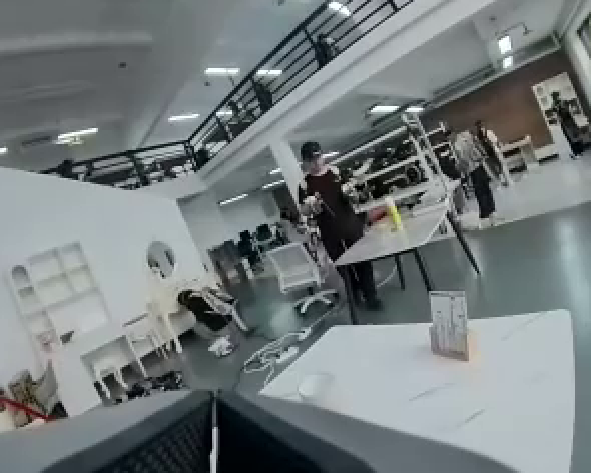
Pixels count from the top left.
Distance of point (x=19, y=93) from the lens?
About 460 centimetres
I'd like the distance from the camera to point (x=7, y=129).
About 515 centimetres
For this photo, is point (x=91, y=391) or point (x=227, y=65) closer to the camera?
Point (x=91, y=391)
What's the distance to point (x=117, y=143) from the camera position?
About 838 centimetres
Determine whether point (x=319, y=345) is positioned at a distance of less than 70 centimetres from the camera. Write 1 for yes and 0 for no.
0
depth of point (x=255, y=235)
About 825 centimetres
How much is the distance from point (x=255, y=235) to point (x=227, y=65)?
About 464 centimetres
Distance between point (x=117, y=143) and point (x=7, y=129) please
About 352 centimetres
